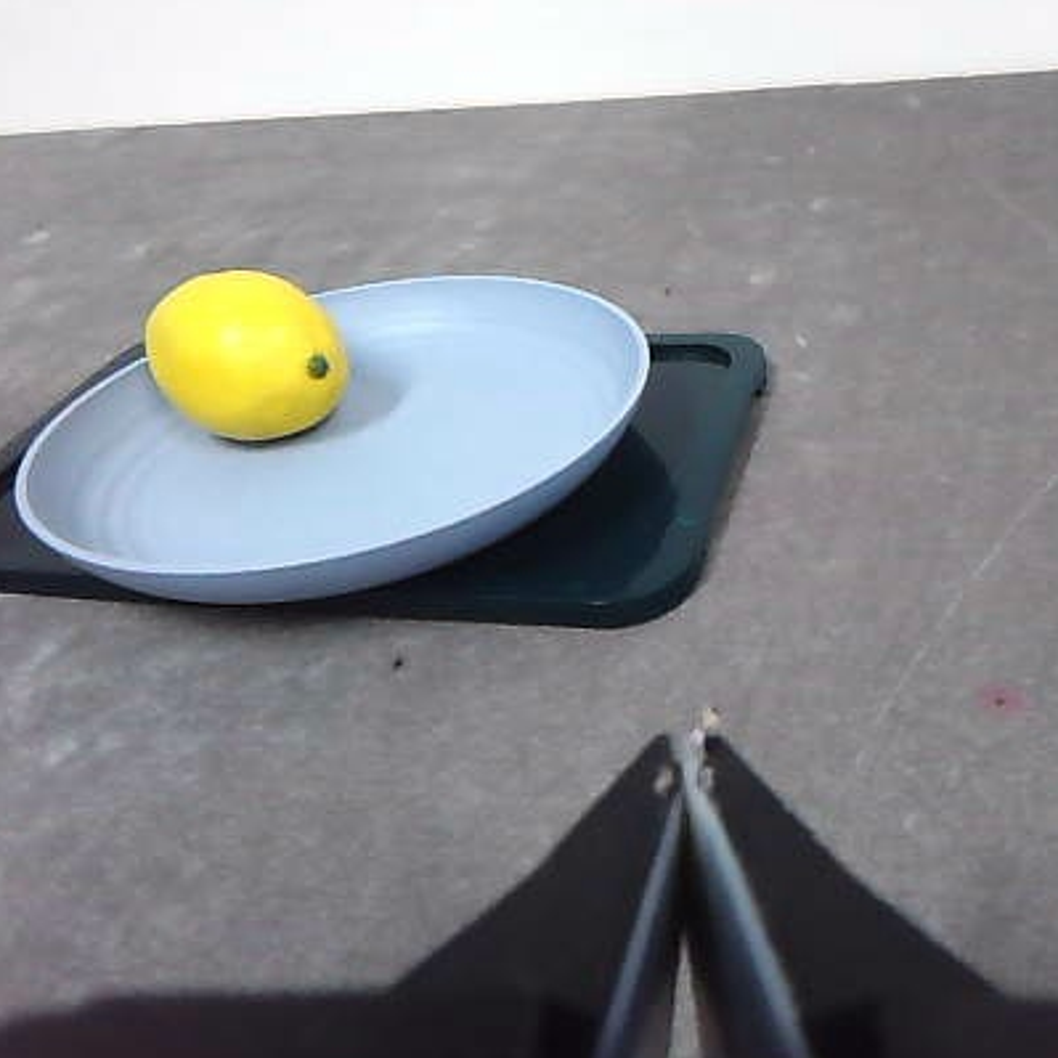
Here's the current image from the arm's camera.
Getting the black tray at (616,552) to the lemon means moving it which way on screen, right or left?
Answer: left
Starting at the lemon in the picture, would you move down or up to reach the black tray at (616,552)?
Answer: down
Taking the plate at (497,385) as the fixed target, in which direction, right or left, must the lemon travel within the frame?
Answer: right
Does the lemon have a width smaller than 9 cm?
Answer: yes
